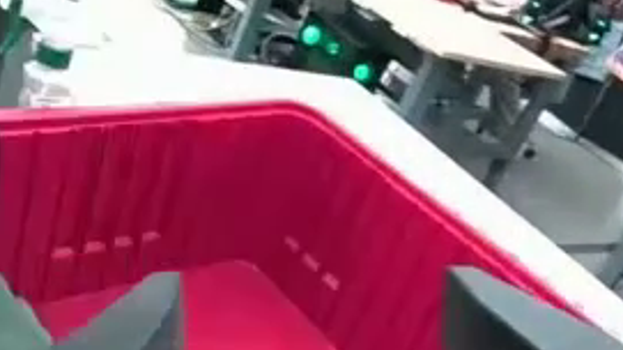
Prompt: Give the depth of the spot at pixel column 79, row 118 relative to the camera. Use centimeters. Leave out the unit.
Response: 59.6

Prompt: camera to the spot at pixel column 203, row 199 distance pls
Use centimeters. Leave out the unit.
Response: 74.6

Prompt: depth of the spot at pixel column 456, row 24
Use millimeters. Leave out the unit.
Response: 3089

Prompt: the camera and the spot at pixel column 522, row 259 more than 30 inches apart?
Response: yep

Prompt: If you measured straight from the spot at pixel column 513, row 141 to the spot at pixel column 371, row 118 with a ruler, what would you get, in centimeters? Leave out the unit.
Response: 274.3

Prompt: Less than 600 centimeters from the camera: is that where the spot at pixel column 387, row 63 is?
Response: yep

